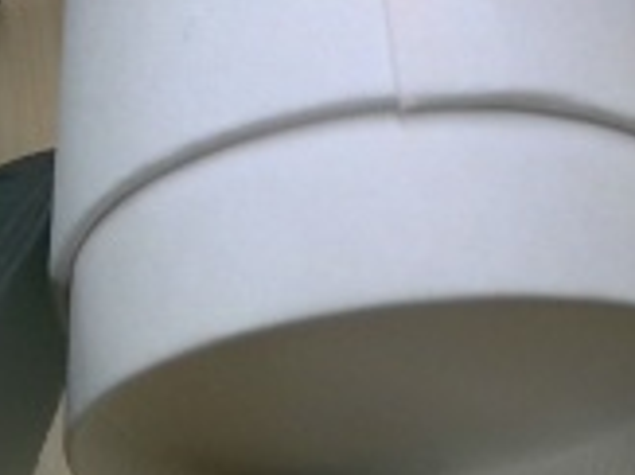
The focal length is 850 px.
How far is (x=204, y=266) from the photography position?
2.09 inches

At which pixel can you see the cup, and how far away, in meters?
[383,75], 0.053 meters

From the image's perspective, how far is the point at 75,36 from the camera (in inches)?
2.83

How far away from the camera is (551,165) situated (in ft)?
0.17

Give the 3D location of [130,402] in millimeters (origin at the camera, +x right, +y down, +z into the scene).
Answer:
(-13, 11, 59)

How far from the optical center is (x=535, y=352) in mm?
57

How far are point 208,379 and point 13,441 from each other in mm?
20

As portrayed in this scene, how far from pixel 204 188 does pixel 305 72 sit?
0.01m

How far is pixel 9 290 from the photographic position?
0.209ft

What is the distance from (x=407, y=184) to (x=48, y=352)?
0.127ft

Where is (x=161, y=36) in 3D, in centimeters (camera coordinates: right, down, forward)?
(-1.2, -1.5, 6.1)

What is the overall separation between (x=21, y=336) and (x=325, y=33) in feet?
0.11

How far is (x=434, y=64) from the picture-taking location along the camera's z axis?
0.176 feet

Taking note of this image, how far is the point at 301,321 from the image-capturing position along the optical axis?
0.164 ft

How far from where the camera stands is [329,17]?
5.6 centimetres
